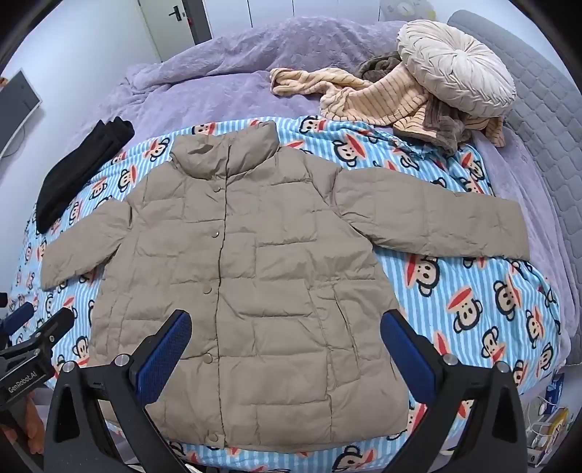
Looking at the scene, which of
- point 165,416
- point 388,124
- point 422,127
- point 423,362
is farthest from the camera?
point 388,124

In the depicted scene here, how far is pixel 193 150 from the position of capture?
1.333ft

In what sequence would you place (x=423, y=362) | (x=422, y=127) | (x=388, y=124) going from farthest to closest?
(x=388, y=124)
(x=422, y=127)
(x=423, y=362)

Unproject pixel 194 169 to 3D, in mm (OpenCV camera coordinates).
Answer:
(-185, -162, 408)

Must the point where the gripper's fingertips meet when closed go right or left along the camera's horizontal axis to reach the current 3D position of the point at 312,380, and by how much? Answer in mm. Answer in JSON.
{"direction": "right", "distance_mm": 36}

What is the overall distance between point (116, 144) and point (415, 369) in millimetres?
818

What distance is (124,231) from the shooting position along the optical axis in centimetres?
38.0

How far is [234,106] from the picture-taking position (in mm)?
555

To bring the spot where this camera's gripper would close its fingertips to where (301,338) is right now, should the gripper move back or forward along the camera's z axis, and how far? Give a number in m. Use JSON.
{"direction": "forward", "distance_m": 0.156}

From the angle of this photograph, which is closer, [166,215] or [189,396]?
[189,396]

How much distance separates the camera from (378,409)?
0.758 feet

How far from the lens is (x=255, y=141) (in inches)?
16.03

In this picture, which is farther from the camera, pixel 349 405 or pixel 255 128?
pixel 255 128

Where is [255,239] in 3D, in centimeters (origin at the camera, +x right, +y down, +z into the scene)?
(-4.9, -1.4, 36.5)

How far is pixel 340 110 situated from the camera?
0.471m

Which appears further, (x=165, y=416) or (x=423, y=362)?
(x=165, y=416)

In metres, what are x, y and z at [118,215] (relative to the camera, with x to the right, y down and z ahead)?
(-0.367, -0.072, 0.388)

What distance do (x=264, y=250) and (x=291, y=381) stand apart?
0.202 m

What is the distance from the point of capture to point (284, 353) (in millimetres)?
277

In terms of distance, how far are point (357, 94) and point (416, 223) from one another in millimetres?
383

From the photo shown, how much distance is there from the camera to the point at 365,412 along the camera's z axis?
23.3 cm

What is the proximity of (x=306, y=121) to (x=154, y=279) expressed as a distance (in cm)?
48.6

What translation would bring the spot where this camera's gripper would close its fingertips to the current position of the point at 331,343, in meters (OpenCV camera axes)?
(0.063, 0.094, 0.153)

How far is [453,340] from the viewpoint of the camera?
0.893 feet

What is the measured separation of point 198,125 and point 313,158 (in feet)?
1.061

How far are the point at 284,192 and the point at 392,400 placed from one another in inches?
15.29

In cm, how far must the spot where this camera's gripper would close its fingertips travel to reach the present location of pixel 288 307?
18.1
